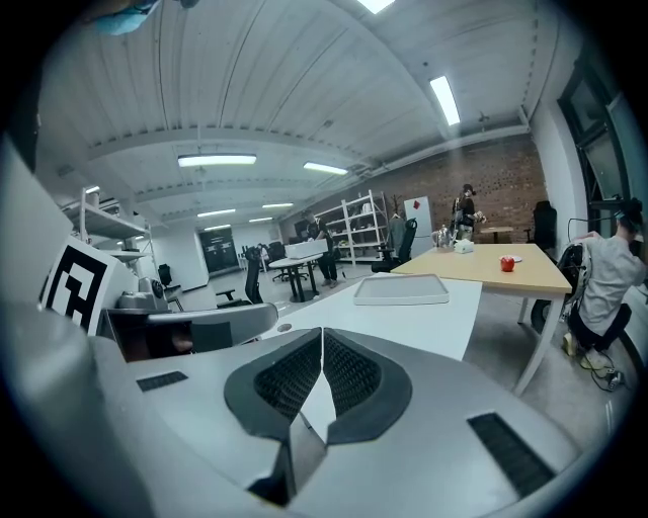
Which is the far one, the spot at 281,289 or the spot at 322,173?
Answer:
spot at 322,173
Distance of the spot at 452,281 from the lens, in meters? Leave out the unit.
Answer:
0.60
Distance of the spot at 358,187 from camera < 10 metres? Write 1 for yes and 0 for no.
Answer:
1
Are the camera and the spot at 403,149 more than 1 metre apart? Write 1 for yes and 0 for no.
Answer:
1
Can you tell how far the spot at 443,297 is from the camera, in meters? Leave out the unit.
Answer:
0.46
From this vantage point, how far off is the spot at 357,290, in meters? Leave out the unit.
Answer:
0.69
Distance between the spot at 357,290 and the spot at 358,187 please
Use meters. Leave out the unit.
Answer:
4.52
